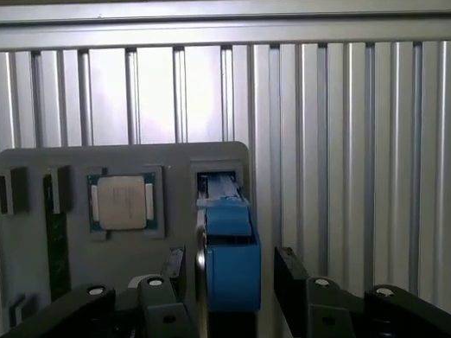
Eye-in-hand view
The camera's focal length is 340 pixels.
| the small square silver CPU chip at 122,202 width across | 37 mm |
